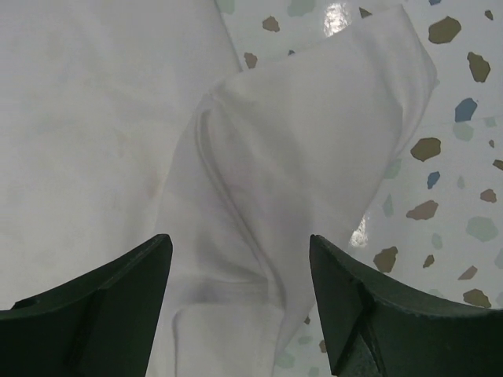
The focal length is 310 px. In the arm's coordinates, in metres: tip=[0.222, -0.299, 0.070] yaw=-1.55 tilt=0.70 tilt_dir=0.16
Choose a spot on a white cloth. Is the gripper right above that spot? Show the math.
White cloth: at (284, 153)
Where the gripper would land: (251, 216)
Error right in the image ≈ 0.020 m
Error up in the image ≈ 0.041 m
Image right, in the arm's axes = (cos(yaw), sin(yaw)) = (cos(-1.55), sin(-1.55)) = (0.021, -1.000)
Image up, in the arm's axes = (-sin(yaw), cos(yaw)) = (1.000, 0.021)
Move = error right × image right + error up × image up = 0.020 × (0.021, -1.000) + 0.041 × (1.000, 0.021) = (0.041, -0.019) m
Goal = tip + move = (0.222, -0.299) + (0.041, -0.019) = (0.263, -0.318) m
Length of the move = √(0.041² + (-0.019)²) = 0.045 m
Lined up (within 0.02 m)? 0.045 ≥ 0.02, so no
